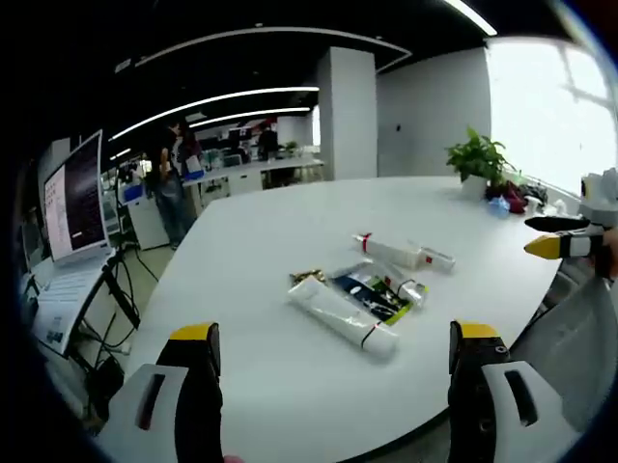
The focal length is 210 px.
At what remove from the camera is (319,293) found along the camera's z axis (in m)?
0.312

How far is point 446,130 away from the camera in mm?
2104

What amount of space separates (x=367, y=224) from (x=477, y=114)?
7.833 ft

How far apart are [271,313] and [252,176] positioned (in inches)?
86.10

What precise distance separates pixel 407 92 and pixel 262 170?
8.244 ft

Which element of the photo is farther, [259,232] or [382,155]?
[382,155]

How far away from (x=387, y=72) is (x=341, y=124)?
162.6 centimetres

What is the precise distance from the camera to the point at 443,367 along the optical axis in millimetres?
195

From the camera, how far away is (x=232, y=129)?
156.26 inches

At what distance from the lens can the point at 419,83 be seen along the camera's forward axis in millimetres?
2172

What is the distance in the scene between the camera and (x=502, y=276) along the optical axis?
0.332 meters

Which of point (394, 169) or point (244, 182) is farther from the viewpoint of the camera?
point (394, 169)

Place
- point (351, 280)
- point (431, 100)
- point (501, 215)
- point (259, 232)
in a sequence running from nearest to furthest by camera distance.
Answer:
point (351, 280)
point (259, 232)
point (501, 215)
point (431, 100)

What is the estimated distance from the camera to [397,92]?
262.3 centimetres

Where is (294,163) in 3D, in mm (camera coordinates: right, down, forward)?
(-459, -993, 2587)

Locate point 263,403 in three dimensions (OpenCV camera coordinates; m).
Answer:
(-0.076, 0.191, 0.168)

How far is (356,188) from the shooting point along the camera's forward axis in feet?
3.394

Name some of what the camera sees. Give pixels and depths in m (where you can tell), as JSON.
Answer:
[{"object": "white table", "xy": [290, 231], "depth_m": 0.582}, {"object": "computer screen", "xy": [72, 207]}, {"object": "red band", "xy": [364, 242]}, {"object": "potted plant", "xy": [476, 157], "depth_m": 0.777}, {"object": "long white tube", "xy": [343, 315], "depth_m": 0.269}]
